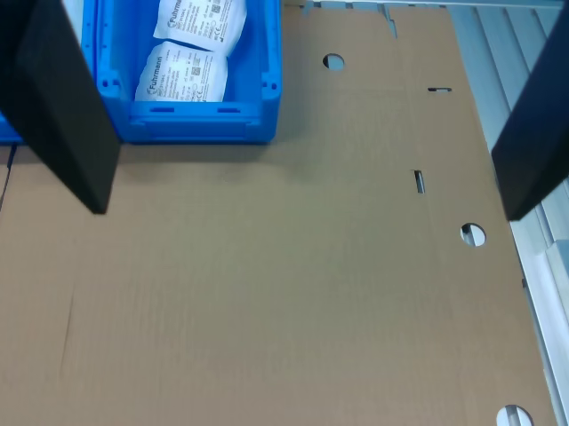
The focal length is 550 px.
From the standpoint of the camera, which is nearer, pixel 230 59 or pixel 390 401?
pixel 390 401

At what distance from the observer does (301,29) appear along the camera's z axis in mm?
643

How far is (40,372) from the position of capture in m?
0.43

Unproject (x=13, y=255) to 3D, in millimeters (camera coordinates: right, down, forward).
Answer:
(-234, 37, 476)

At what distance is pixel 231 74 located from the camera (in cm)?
57.9

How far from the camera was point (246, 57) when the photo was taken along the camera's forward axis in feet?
1.93

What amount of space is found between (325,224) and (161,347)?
18.4 centimetres

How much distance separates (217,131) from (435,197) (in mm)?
223

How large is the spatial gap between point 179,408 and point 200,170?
0.725ft

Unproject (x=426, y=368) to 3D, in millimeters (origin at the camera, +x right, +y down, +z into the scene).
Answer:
(116, 131, 461)

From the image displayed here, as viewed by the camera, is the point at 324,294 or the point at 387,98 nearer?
the point at 324,294

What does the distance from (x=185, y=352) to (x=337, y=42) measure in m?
0.39

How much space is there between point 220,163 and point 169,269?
0.12 m

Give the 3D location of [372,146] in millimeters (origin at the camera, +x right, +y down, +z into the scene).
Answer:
(88, -68, 569)

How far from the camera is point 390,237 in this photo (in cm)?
51.9

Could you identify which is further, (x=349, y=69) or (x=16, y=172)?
(x=349, y=69)

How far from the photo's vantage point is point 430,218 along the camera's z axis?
0.53 m

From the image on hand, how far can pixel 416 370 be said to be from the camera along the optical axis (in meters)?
0.46

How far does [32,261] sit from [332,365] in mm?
270

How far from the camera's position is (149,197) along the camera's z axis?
51.6 centimetres

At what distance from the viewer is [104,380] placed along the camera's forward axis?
0.43m
